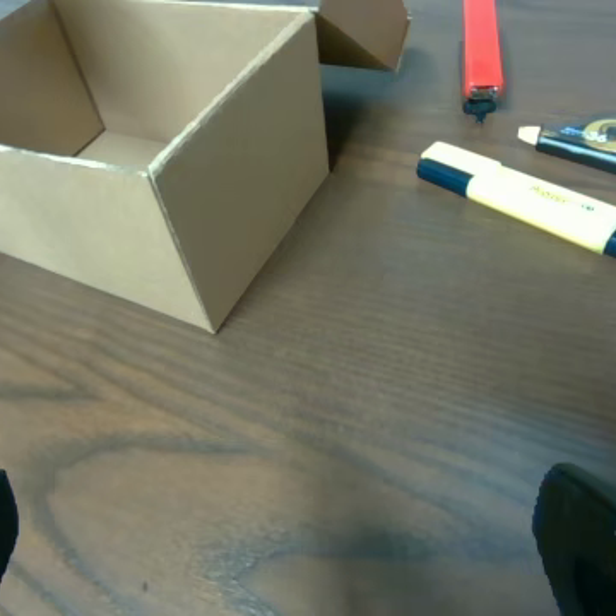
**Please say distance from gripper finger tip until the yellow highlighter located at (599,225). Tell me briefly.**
approx 24.1 cm

